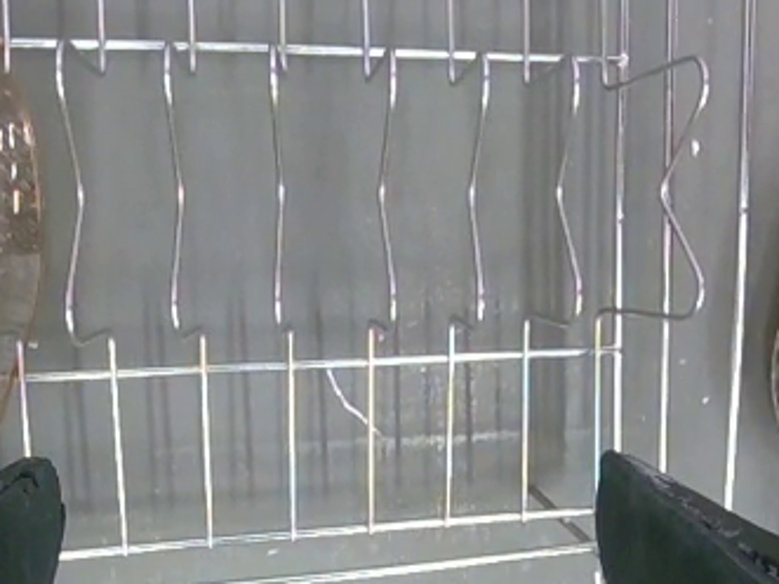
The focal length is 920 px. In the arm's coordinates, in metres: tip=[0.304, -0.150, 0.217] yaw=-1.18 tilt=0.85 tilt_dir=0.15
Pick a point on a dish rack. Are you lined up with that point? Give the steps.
Dish rack: pixel (391, 123)
Spot straight below the gripper: (192, 384)
Offset right in the picture ~ 0.077 m
Offset up in the picture ~ 0.098 m
Picture right, in the arm's axes = (cos(yaw), sin(yaw)) = (cos(-1.18), sin(-1.18)) = (0.381, -0.925)
Picture up, in the arm's axes = (-sin(yaw), cos(yaw)) = (0.925, 0.381)
Move = offset right * picture right + offset up * picture up = 0.077 * (0.381, -0.925) + 0.098 * (0.925, 0.381) = (0.120, -0.034) m
New position = tip + move = (0.304, -0.150) + (0.120, -0.034) = (0.424, -0.184) m
Distance to move = sqrt(0.120**2 + (-0.034)**2) = 0.125 m
Lined up (within 0.02 m)? 0.125 >= 0.02, so no
